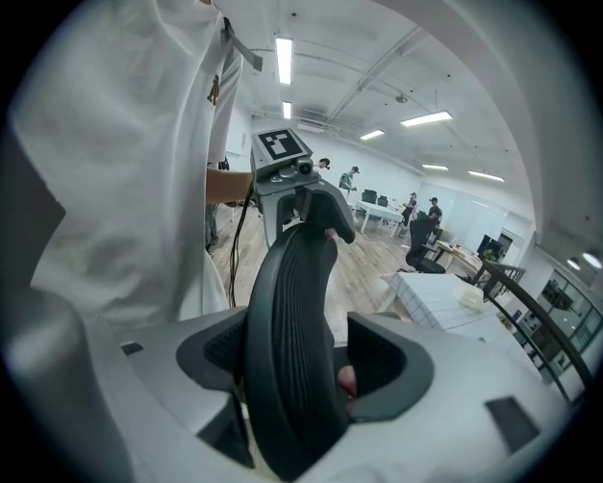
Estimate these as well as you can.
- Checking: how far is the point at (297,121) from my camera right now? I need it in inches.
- I'd estimate 182.6 inches.
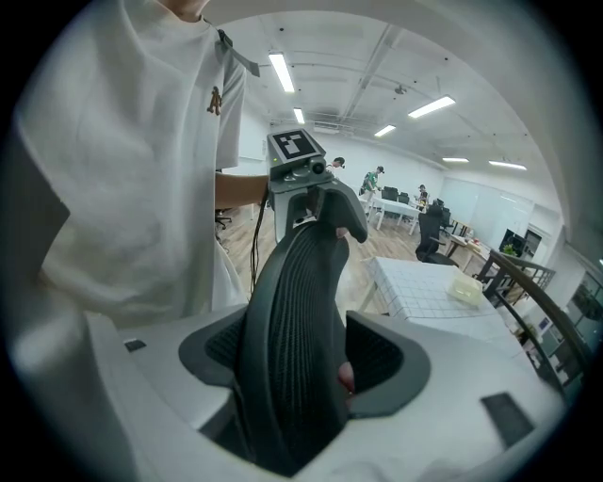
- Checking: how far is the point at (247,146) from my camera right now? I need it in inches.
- I'd estimate 164.0 inches.
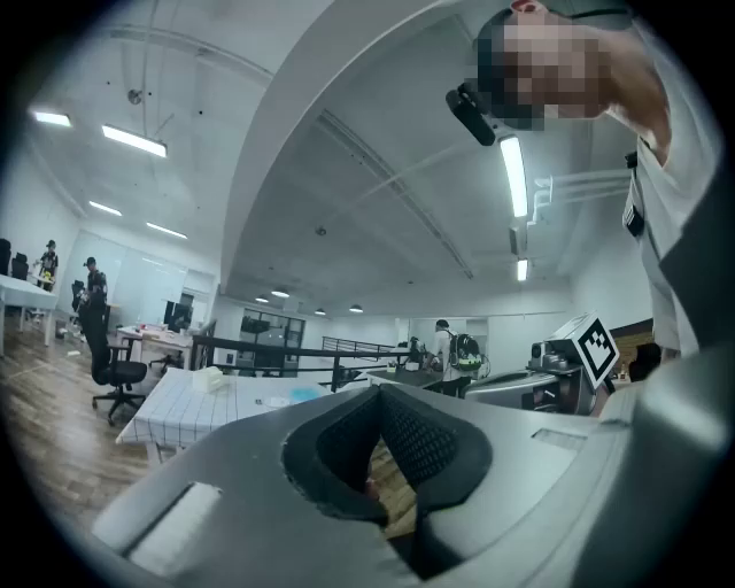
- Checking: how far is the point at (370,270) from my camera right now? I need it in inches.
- I'd estimate 232.3 inches.
